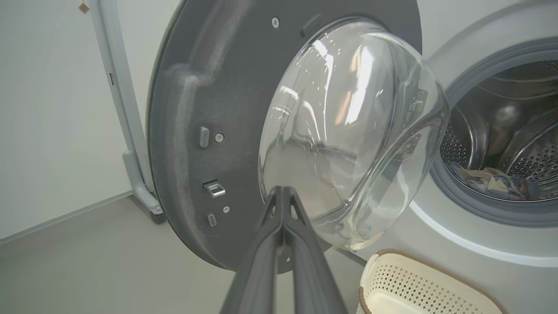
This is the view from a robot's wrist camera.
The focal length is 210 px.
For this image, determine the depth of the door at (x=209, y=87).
~148 millimeters
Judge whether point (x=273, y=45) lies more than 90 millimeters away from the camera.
yes
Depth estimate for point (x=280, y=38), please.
~168 millimeters
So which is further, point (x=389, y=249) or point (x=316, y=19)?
point (x=389, y=249)
